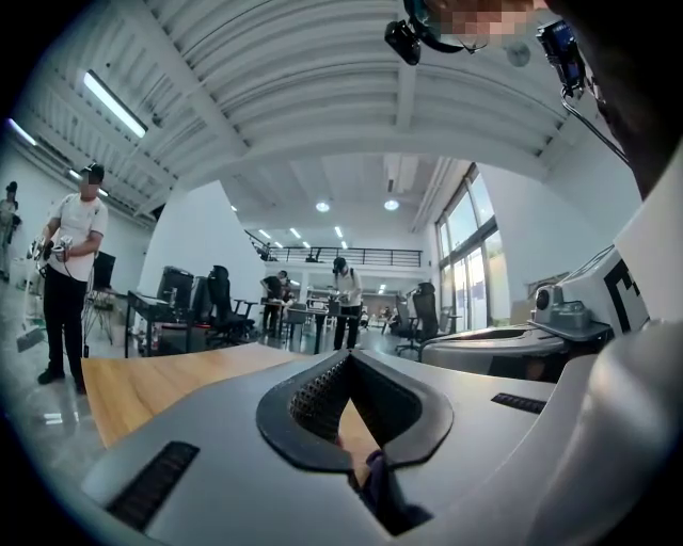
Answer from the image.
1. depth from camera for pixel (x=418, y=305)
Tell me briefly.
It's roughly 2.13 metres from the lens.
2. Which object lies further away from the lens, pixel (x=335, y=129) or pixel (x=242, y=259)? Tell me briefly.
Pixel (x=242, y=259), it's more distant.
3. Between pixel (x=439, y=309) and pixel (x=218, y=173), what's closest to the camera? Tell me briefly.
Looks like pixel (x=218, y=173).
